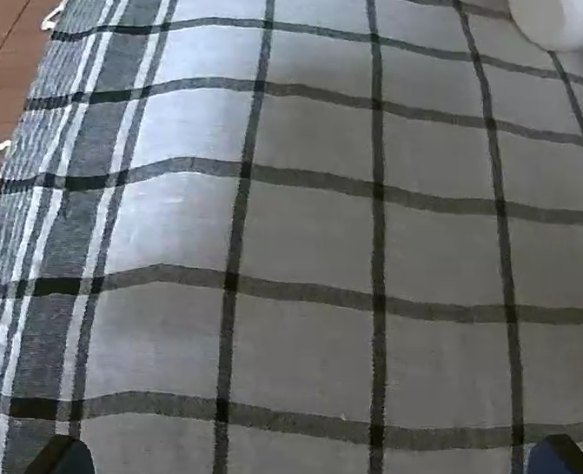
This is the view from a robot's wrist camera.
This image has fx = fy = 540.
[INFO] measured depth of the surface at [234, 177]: 24.2 centimeters
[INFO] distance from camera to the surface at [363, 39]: 29.2 centimeters
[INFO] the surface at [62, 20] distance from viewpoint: 29.7 centimeters
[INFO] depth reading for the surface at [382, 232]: 23.3 centimeters
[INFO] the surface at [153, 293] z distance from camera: 21.6 centimeters
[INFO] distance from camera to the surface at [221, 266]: 22.3 centimeters
